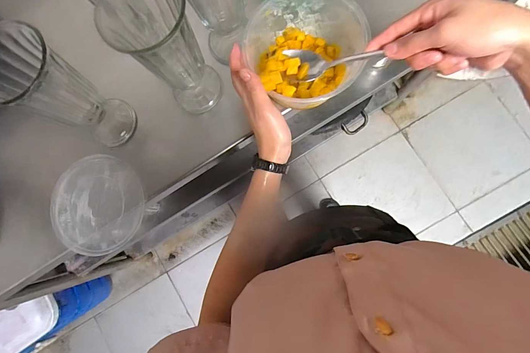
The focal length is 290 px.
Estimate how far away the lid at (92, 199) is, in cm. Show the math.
Edges: (96, 154), (96, 256)
Physical size ≈ 15.4 cm
Apparent size = 256 - 154 = 102 px
Distance = focal length × physical size / apparent size = 290 × 15.4 / 102 = 43.8 cm
